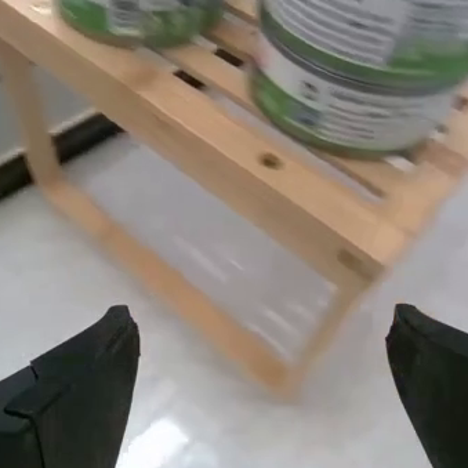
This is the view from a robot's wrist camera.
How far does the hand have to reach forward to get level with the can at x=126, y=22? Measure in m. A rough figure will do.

0.11

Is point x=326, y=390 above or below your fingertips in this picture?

below

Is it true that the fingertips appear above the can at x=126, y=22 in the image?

no

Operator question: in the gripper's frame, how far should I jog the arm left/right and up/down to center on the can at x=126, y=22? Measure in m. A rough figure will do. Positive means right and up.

[-0.05, 0.08]

